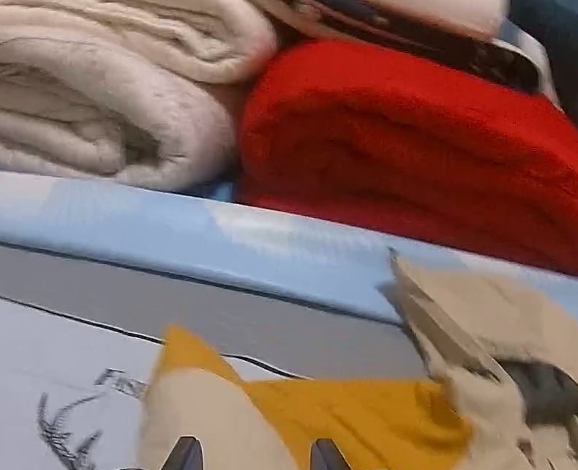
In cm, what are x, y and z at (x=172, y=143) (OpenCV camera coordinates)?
(-14.3, -11.6, 66.3)

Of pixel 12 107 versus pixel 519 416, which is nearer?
pixel 519 416

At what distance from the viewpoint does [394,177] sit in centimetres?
68.9

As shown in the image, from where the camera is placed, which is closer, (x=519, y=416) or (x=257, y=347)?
(x=519, y=416)

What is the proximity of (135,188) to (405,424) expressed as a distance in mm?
434

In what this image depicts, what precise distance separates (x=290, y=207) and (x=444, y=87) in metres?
0.256

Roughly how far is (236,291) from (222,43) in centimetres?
34.8

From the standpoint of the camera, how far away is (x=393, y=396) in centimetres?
44.4

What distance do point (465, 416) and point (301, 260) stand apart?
279 mm

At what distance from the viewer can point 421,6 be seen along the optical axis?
695 millimetres

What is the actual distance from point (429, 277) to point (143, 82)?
0.421m

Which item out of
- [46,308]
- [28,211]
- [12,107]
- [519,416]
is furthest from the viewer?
[12,107]

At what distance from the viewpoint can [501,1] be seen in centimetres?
67.9

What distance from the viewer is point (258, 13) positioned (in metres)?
0.721

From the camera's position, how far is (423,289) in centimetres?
55.8

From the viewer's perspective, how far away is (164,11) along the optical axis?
0.703 meters

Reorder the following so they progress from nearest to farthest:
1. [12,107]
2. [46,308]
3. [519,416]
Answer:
[519,416] → [46,308] → [12,107]

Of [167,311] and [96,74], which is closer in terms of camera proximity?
[167,311]

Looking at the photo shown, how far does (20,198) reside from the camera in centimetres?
61.9

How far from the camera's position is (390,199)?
0.714 m

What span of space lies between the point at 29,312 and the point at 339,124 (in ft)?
1.350

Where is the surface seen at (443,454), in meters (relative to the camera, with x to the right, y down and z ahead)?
(0.121, 0.164, 0.383)

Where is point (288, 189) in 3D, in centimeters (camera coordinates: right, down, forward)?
(0.0, -6.1, 72.6)
